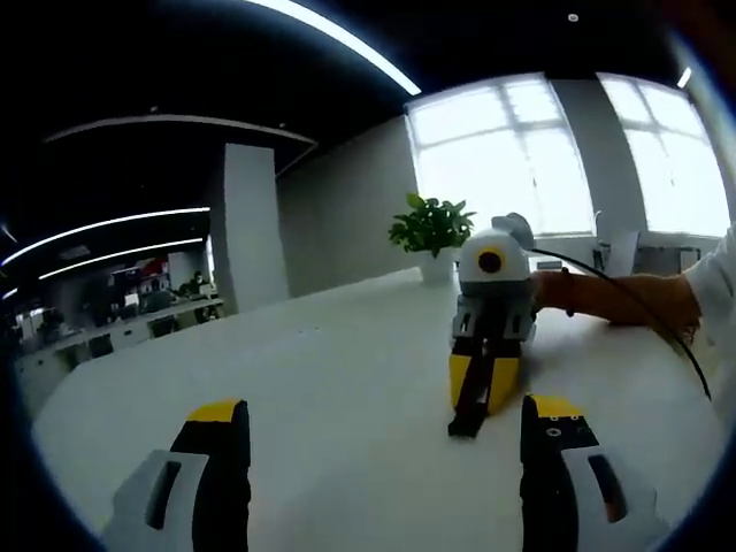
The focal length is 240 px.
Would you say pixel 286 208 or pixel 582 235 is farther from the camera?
pixel 286 208

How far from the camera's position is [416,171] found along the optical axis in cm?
245.1

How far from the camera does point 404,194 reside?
2.589 metres

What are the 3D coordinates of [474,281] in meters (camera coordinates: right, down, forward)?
(0.093, -0.008, 0.225)

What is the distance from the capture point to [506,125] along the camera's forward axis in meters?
1.789

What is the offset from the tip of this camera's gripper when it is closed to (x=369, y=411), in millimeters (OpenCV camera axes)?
(-5, 58, 73)

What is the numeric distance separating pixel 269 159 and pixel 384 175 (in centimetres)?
187.4

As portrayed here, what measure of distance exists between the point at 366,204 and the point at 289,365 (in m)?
2.832

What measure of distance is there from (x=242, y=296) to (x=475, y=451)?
342.0 cm

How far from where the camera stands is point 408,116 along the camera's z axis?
235.8 cm

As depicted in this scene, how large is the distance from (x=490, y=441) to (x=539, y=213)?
2389mm

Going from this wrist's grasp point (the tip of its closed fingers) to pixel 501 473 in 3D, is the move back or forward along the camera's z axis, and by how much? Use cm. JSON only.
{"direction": "back", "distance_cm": 2.3}

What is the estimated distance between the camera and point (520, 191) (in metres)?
1.916

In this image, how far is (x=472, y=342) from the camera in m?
0.203

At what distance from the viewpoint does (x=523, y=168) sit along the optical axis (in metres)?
1.830

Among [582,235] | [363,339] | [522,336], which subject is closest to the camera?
[522,336]

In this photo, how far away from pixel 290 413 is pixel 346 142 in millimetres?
3435

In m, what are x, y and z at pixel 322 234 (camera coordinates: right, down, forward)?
(-0.814, -0.803, 3.415)

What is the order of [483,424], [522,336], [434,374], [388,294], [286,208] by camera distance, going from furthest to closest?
[286,208] → [388,294] → [434,374] → [522,336] → [483,424]

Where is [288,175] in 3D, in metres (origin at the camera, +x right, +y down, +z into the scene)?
(-1.553, -1.954, 3.652)

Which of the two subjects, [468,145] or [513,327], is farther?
[468,145]

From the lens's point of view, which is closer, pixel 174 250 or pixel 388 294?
pixel 388 294

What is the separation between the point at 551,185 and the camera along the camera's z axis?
1712 mm

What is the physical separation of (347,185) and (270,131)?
1.289 meters

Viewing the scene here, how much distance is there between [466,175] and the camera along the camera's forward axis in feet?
7.189

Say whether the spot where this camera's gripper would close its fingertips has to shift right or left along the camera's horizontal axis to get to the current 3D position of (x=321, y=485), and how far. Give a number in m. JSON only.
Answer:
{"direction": "left", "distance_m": 0.034}

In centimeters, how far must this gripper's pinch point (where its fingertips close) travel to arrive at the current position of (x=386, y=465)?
6.6
